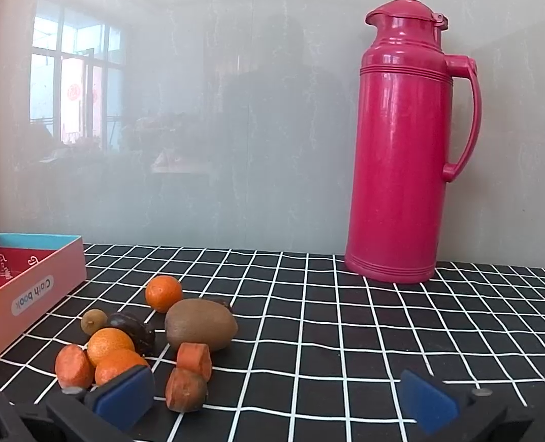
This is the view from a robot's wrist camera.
Depth order question: does point x=47, y=371 come after point x=532, y=194 going away from the camera? Return a boolean. false
What's the depth to point x=452, y=274? 51.3 centimeters
Distance, point x=431, y=408 to point x=160, y=418? 20.1 centimeters
For my depth test, please say which of point x=209, y=364 and point x=431, y=408 is the farther object. point x=209, y=364
Guess how far point x=160, y=418 is from the lens. 22.8 centimeters
Tell me if point x=194, y=290 is beyond 90 centimeters from the camera. Return a boolean. false
